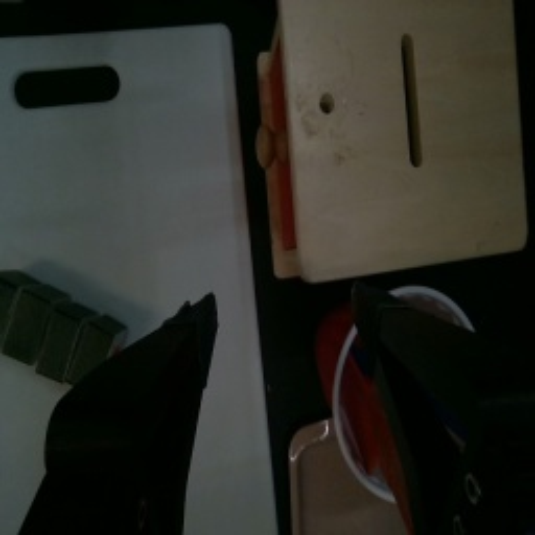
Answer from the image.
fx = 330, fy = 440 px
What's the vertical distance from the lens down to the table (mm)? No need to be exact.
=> 274 mm
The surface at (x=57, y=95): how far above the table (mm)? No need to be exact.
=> 0 mm
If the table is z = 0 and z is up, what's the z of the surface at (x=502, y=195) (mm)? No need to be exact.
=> 88 mm
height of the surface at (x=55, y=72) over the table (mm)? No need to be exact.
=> 0 mm
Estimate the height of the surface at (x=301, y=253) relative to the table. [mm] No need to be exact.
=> 89 mm
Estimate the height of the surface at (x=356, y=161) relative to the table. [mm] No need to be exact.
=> 88 mm
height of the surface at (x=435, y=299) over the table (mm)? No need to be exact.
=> 82 mm
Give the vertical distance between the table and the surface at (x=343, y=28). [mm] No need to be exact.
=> 89 mm
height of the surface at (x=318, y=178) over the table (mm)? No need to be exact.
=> 88 mm
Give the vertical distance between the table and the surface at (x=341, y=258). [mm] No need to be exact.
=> 89 mm
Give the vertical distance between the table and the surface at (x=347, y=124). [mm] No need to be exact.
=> 88 mm
